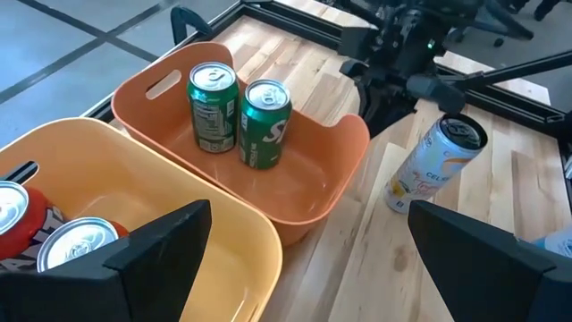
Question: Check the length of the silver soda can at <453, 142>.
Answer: roughly 6in

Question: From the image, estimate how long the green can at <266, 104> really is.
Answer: roughly 5in

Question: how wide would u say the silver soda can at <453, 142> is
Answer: roughly 2in

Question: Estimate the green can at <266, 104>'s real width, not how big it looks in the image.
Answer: roughly 2in

